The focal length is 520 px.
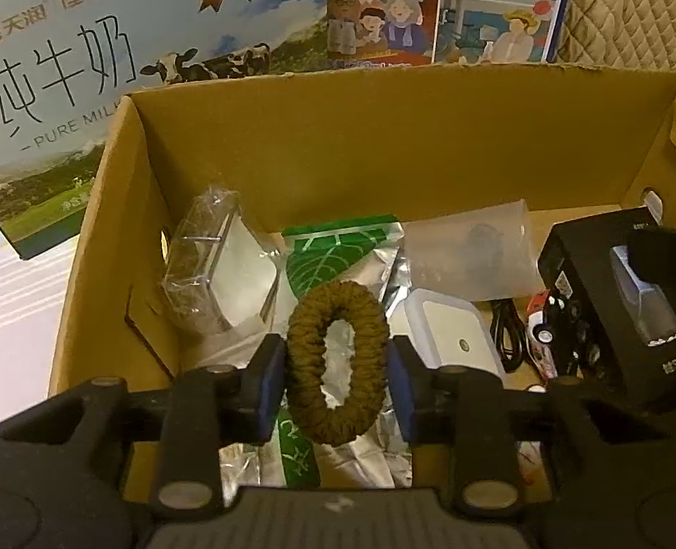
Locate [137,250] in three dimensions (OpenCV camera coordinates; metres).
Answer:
(-0.098, -0.011, 0.243)

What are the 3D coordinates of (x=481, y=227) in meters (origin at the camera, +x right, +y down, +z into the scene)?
(0.080, -0.026, 0.281)

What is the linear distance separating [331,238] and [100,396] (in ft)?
0.774

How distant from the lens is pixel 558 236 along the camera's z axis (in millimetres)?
294

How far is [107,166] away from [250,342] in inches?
4.92

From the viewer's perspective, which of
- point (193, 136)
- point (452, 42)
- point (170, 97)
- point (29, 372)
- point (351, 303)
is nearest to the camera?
point (351, 303)

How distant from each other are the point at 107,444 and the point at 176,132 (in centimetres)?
22.1

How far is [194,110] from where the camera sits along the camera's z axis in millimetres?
256

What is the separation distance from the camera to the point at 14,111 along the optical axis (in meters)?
0.255

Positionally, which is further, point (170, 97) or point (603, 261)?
point (603, 261)

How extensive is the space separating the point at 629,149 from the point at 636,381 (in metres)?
0.160

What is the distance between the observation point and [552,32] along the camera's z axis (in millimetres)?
378

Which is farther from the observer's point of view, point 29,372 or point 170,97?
point 29,372

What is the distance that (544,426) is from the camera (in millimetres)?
94

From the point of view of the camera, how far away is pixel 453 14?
379 mm

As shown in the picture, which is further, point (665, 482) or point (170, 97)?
point (170, 97)

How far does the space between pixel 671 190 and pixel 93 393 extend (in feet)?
1.125

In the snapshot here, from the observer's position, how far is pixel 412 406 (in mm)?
107

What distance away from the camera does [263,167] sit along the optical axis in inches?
11.66

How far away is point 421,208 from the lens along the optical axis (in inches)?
13.53

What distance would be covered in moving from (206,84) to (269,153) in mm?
58

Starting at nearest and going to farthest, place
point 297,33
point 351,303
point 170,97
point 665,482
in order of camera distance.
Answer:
1. point 665,482
2. point 351,303
3. point 170,97
4. point 297,33

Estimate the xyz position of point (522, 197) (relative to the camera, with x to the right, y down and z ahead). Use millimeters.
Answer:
(128, -52, 342)
